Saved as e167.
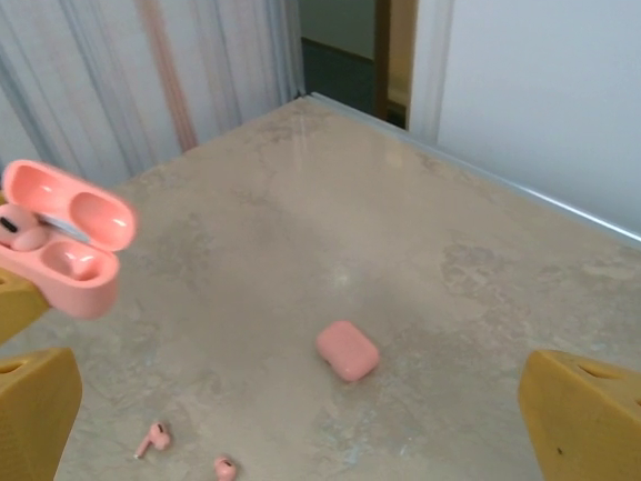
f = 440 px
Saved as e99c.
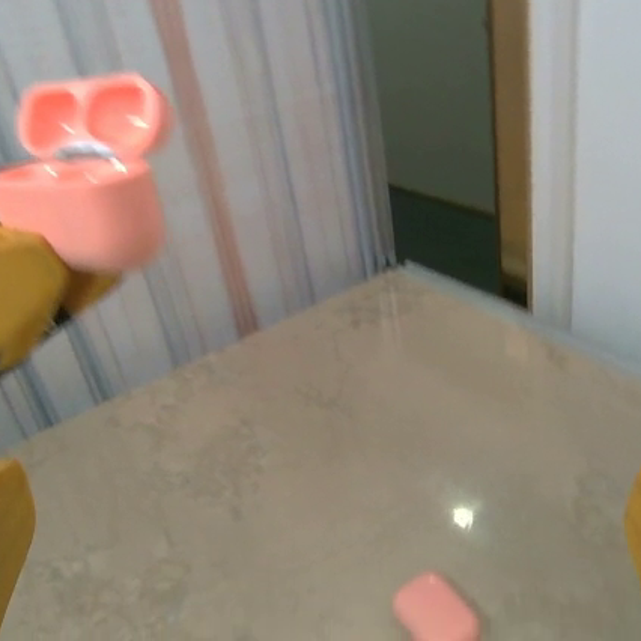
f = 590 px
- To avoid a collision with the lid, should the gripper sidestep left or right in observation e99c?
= right
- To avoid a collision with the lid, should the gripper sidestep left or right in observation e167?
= right
